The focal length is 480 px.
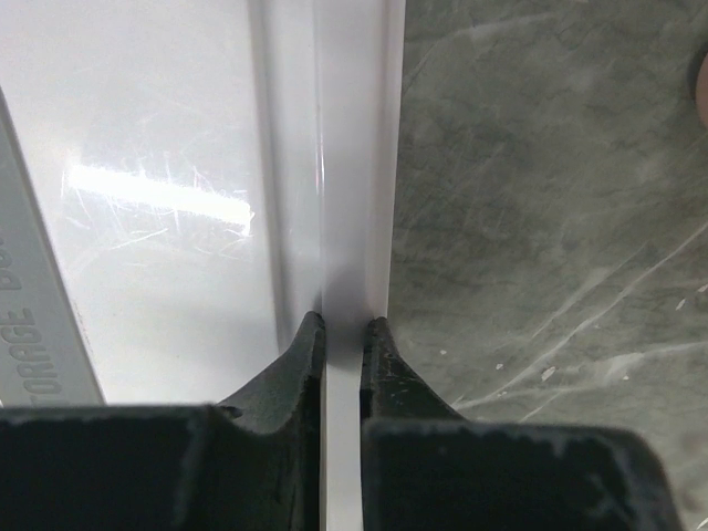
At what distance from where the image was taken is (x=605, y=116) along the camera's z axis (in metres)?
0.132

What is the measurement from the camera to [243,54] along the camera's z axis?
122mm

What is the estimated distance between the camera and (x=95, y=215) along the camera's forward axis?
0.145 m

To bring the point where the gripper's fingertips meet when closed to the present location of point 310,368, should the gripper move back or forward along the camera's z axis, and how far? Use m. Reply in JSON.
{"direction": "back", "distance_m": 0.050}

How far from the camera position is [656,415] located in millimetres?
191

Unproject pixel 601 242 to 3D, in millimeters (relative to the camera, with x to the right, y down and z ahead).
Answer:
(80, -7, 151)

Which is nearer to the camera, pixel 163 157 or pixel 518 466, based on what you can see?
pixel 518 466

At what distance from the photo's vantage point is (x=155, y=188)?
5.52 inches

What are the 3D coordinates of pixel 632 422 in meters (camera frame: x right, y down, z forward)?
(0.116, 0.065, 0.193)

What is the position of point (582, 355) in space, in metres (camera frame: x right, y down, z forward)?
(0.085, 0.034, 0.174)

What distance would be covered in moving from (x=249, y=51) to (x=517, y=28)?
0.069 metres

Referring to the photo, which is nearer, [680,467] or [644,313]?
[644,313]

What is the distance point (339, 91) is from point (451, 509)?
0.359 feet

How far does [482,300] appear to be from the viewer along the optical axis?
6.34 inches

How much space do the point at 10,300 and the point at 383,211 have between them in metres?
0.127

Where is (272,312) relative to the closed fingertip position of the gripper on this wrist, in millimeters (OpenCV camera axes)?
(-27, -3, 12)

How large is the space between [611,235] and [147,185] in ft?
0.470

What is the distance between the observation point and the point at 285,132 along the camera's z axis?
13.1 centimetres

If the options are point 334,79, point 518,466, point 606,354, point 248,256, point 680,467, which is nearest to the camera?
point 518,466

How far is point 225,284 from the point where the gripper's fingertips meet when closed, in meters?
0.044

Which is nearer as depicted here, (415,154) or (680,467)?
(415,154)

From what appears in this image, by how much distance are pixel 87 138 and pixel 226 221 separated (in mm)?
42

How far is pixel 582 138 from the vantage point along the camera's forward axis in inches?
5.31

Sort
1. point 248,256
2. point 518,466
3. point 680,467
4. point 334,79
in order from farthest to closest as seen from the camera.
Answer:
point 680,467, point 248,256, point 334,79, point 518,466

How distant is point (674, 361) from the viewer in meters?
0.177

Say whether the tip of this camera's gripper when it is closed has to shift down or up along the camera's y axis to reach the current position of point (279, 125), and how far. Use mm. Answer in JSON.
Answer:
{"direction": "up", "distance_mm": 56}

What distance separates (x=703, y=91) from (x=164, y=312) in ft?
0.571
